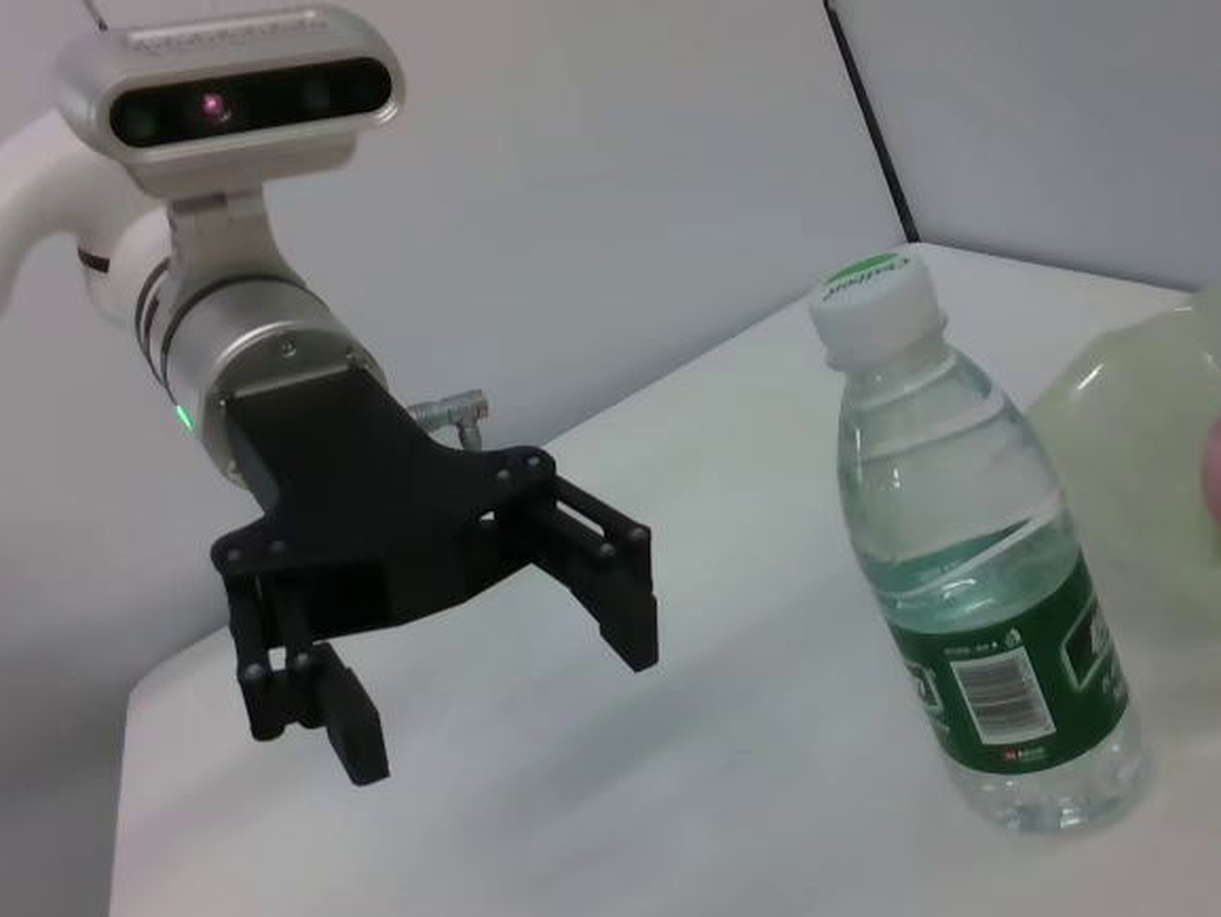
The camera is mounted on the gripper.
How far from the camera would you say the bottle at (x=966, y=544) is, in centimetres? About 34.0 cm from the camera.
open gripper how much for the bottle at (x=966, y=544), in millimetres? 56 mm or so.
